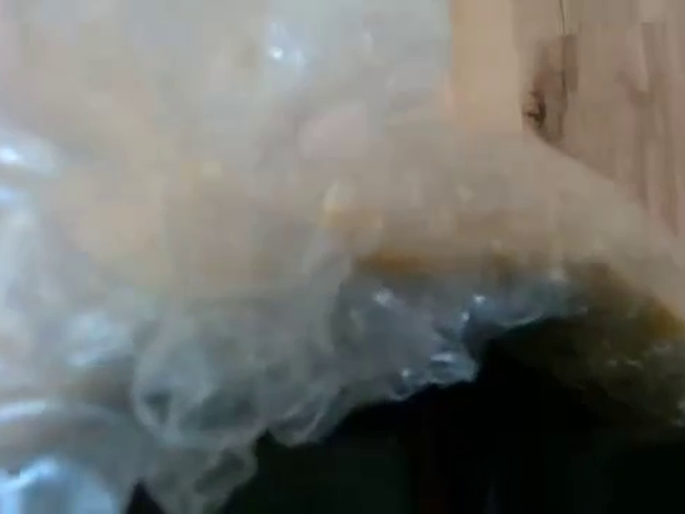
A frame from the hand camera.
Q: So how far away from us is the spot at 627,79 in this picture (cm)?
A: I'd say 12.7 centimeters.
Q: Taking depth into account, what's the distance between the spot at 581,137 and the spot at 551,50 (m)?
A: The distance is about 0.027 meters.
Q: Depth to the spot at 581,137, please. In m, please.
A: Roughly 0.131 meters from the viewpoint.
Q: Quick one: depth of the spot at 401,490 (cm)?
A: The camera is 3.4 centimeters from the spot at 401,490.
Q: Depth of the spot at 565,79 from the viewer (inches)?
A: Depth: 5.1 inches.
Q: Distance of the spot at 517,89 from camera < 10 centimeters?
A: No.
